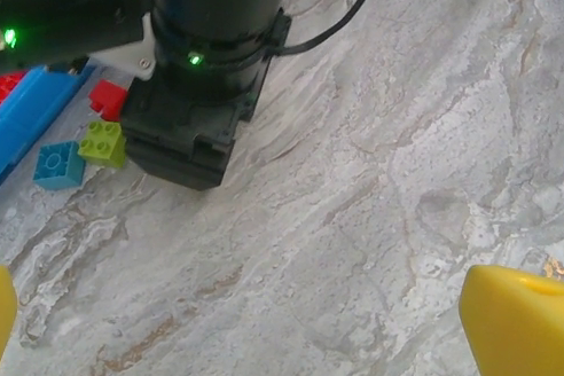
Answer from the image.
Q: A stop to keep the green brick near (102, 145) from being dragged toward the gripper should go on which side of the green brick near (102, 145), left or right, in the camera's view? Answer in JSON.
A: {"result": "right"}
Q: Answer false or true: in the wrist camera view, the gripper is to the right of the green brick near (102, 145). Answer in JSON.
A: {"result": "true"}
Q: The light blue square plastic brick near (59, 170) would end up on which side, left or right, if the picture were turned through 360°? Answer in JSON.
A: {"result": "left"}
